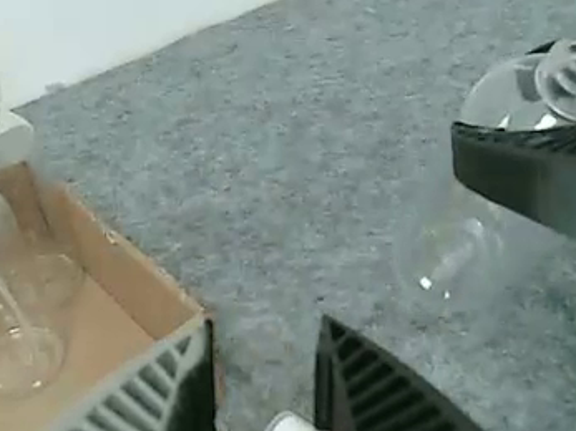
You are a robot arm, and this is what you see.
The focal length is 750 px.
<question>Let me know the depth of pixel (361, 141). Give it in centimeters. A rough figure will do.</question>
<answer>Seen from the camera, pixel (361, 141) lies at a depth of 46 cm.</answer>
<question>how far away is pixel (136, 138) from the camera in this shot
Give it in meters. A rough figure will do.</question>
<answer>From the viewpoint of this photo, pixel (136, 138) is 0.48 m away.</answer>
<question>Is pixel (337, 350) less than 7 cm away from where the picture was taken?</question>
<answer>No</answer>
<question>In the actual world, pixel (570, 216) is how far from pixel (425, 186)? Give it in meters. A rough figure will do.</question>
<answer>The distance from pixel (570, 216) to pixel (425, 186) is 0.27 m.</answer>
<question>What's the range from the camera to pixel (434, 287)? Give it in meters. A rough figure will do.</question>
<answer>The camera is separated from pixel (434, 287) by 0.36 m.</answer>
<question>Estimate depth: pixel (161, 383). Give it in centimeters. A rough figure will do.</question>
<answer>Pixel (161, 383) has a depth from the camera of 11 cm.</answer>
